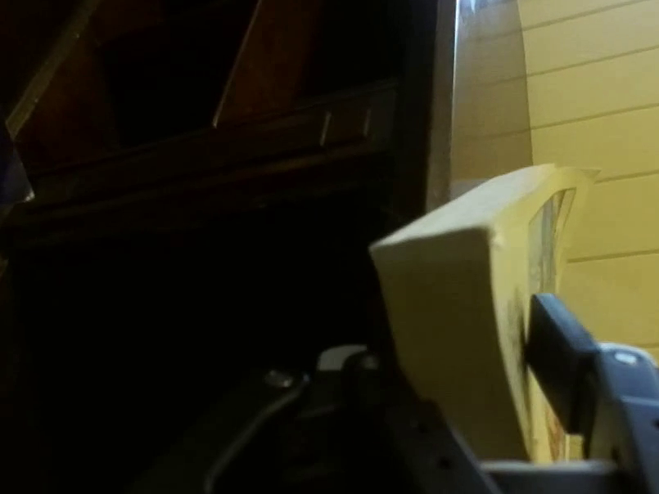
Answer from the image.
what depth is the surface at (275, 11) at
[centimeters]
Its depth is about 37 cm.
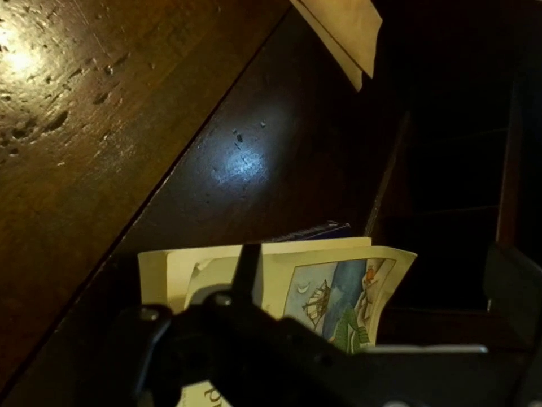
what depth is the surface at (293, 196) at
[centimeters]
Its depth is about 37 cm.
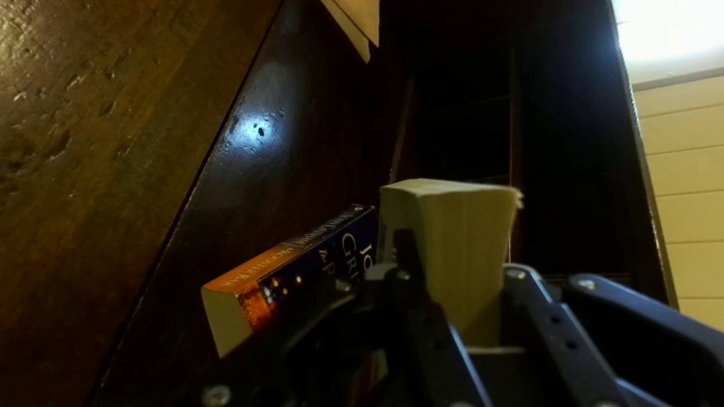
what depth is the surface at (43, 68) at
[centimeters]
Its depth is about 19 cm.
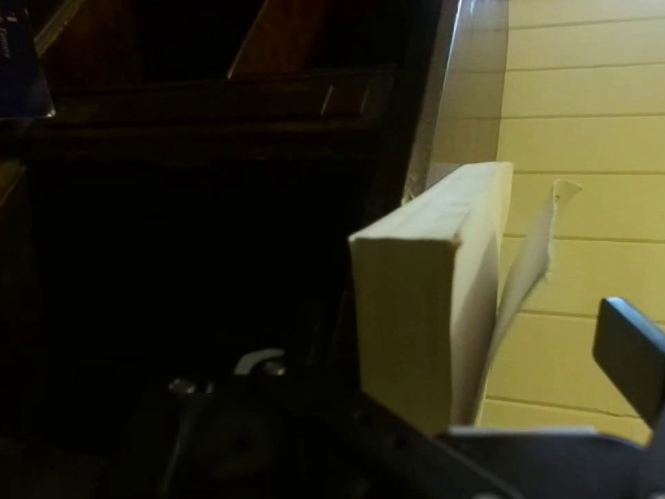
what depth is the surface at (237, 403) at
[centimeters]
Its depth is about 11 cm.
